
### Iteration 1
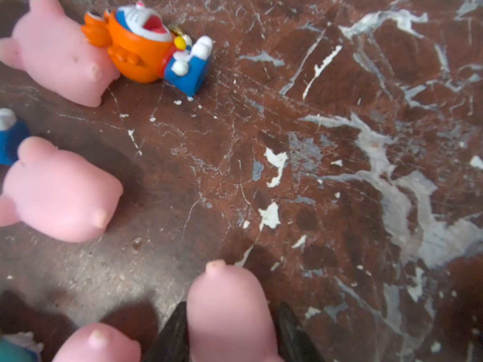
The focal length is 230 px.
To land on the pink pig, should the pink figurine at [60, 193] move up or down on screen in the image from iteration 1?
up

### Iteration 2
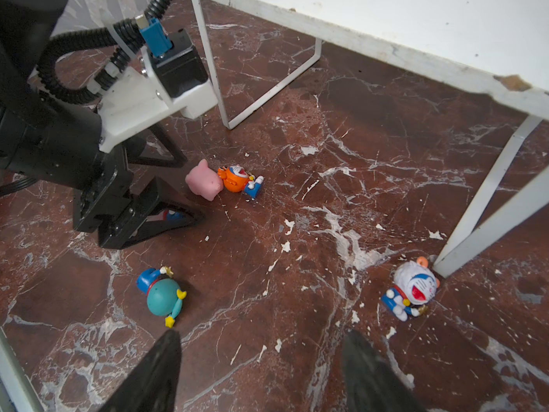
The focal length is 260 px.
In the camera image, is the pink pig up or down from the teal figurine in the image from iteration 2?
up
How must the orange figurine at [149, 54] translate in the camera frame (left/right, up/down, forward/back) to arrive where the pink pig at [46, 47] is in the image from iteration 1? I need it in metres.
left: 0.042 metres, then up: 0.003 metres, then back: 0.000 metres
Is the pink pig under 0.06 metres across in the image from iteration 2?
yes
